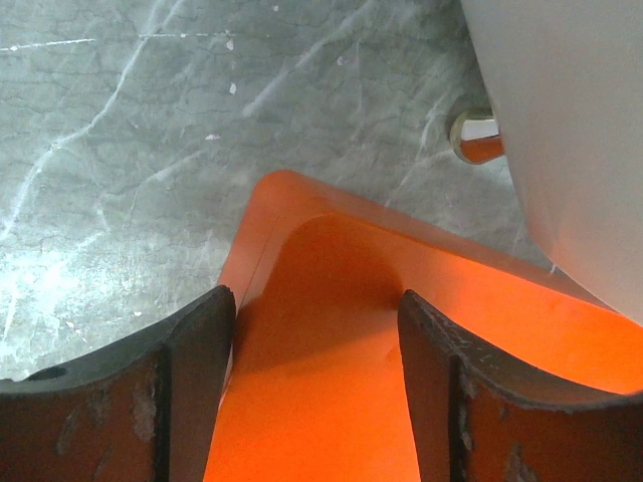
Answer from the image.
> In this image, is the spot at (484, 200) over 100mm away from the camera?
Yes.
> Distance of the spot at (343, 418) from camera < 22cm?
Yes.
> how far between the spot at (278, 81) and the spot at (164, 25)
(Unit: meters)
About 0.05m.
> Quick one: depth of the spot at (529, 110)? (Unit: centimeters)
About 10cm.
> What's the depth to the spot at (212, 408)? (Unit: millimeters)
About 123mm.
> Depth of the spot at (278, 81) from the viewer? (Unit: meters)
About 0.18m.
